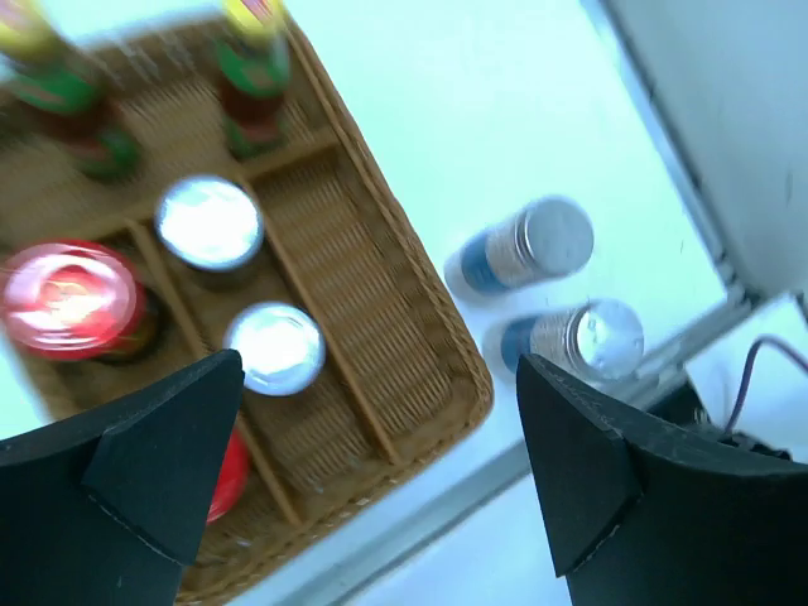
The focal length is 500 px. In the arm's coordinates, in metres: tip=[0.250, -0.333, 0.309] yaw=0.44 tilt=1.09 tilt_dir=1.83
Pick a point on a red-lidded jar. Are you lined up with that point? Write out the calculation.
Red-lidded jar: at (77, 303)
Spot straight below the gripper: (293, 379)
Gap right in the picture ~ -0.122 m
Gap up in the picture ~ 0.037 m
Picture right, in the arm's axes = (cos(yaw), sin(yaw)) = (cos(0.44), sin(0.44)) = (0.905, 0.426)
Picture up, in the arm's axes = (-sin(yaw), cos(yaw)) = (-0.426, 0.905)
Move = gap right * picture right + gap up * picture up = -0.122 * (0.905, 0.426) + 0.037 * (-0.426, 0.905) = (-0.126, -0.018) m
Goal = tip + move = (0.250, -0.333) + (-0.126, -0.018) = (0.124, -0.351) m
Distance to move = sqrt((-0.126)**2 + (-0.018)**2) = 0.127 m
Lined up (within 0.02 m)? 0.127 >= 0.02, so no
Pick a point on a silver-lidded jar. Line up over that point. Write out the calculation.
Silver-lidded jar: at (279, 341)
Spot straight below the gripper: (293, 379)
Gap right in the picture ~ -0.010 m
Gap up in the picture ~ 0.025 m
Picture right, in the arm's axes = (cos(yaw), sin(yaw)) = (cos(0.44), sin(0.44)) = (0.905, 0.426)
Picture up, in the arm's axes = (-sin(yaw), cos(yaw)) = (-0.426, 0.905)
Move = gap right * picture right + gap up * picture up = -0.010 * (0.905, 0.426) + 0.025 * (-0.426, 0.905) = (-0.020, 0.018) m
Goal = tip + move = (0.250, -0.333) + (-0.020, 0.018) = (0.230, -0.315) m
Distance to move = sqrt((-0.020)**2 + 0.018**2) = 0.027 m
Lined up before moving (within 0.02 m)? 0.027 >= 0.02, so no
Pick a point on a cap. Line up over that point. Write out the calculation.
Cap: at (607, 333)
Spot straight below the gripper: (293, 379)
Gap right in the picture ~ 0.211 m
Gap up in the picture ~ 0.033 m
Picture right, in the arm's axes = (cos(yaw), sin(yaw)) = (cos(0.44), sin(0.44)) = (0.905, 0.426)
Picture up, in the arm's axes = (-sin(yaw), cos(yaw)) = (-0.426, 0.905)
Move = gap right * picture right + gap up * picture up = 0.211 * (0.905, 0.426) + 0.033 * (-0.426, 0.905) = (0.177, 0.120) m
Goal = tip + move = (0.250, -0.333) + (0.177, 0.120) = (0.427, -0.213) m
Distance to move = sqrt(0.177**2 + 0.120**2) = 0.214 m
Lined up before moving (within 0.02 m)? 0.214 >= 0.02, so no
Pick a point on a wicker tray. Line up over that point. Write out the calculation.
Wicker tray: at (402, 388)
Spot straight below the gripper: (293, 379)
Gap right in the picture ~ 0.109 m
Gap up in the picture ~ -0.004 m
Picture right, in the arm's axes = (cos(yaw), sin(yaw)) = (cos(0.44), sin(0.44)) = (0.905, 0.426)
Picture up, in the arm's axes = (-sin(yaw), cos(yaw)) = (-0.426, 0.905)
Move = gap right * picture right + gap up * picture up = 0.109 * (0.905, 0.426) + (-0.004) * (-0.426, 0.905) = (0.100, 0.043) m
Goal = tip + move = (0.250, -0.333) + (0.100, 0.043) = (0.350, -0.290) m
Distance to move = sqrt(0.100**2 + 0.043**2) = 0.109 m
Lined up before moving (within 0.02 m)? 0.109 >= 0.02, so no
